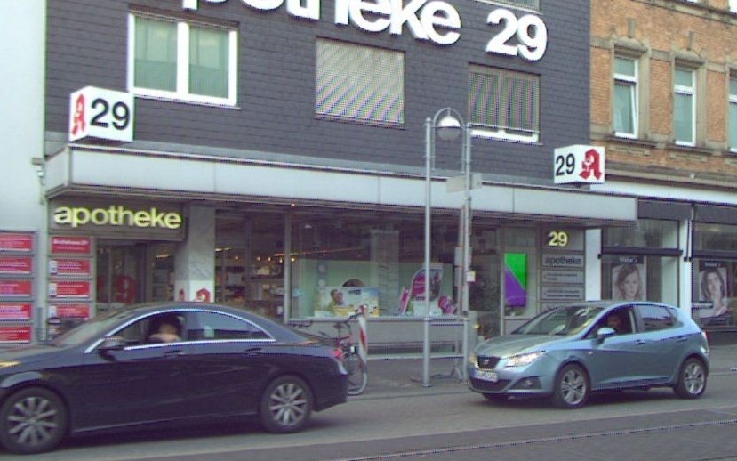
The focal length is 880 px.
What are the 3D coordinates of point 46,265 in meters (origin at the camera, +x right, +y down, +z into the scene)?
(-5.69, 0.59, 15.19)

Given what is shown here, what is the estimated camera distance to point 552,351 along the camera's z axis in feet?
38.3

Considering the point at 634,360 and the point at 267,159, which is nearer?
the point at 634,360

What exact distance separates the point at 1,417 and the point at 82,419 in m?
0.77

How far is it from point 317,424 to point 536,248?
1265 cm

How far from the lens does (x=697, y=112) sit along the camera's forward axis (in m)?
24.7

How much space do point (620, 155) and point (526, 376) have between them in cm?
1272

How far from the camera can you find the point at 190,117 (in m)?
16.7

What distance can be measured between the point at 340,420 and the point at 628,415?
3.20 m

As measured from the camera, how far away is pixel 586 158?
66.7ft

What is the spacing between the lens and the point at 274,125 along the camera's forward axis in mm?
17575

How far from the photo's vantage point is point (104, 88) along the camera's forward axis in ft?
48.2

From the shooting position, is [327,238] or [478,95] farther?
[327,238]

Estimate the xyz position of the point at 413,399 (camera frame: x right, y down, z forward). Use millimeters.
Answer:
(621, 2269, 12202)

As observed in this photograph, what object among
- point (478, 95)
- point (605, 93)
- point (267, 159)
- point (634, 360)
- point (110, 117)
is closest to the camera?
point (634, 360)

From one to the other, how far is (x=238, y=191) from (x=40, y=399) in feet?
25.2

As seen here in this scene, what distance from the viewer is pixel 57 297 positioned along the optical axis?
50.0 ft

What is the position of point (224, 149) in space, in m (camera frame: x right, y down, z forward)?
(-2.81, -1.49, 16.94)

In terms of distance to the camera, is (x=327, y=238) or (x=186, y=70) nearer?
(x=186, y=70)

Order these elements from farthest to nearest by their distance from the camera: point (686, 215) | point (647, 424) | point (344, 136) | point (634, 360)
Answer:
point (686, 215), point (344, 136), point (634, 360), point (647, 424)

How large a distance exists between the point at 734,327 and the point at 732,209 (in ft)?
10.6

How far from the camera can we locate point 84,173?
45.9 ft

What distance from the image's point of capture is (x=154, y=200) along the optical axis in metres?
16.2
